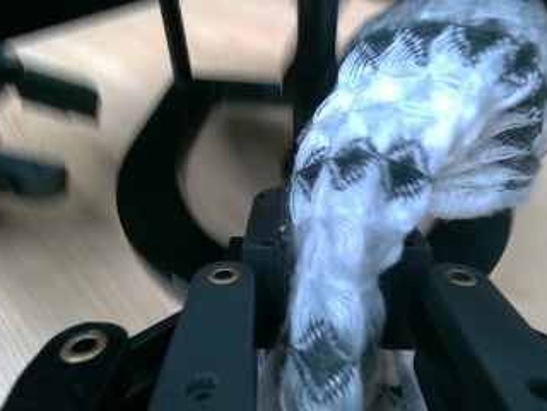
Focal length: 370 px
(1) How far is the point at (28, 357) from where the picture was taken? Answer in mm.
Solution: 180 mm
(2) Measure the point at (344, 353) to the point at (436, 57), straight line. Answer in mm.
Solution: 62 mm
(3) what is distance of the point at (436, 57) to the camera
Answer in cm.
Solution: 7.5 cm
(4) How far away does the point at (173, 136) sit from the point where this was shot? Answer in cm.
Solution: 29.5 cm
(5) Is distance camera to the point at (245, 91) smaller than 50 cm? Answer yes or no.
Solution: Yes
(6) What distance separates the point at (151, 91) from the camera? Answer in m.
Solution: 0.340 m
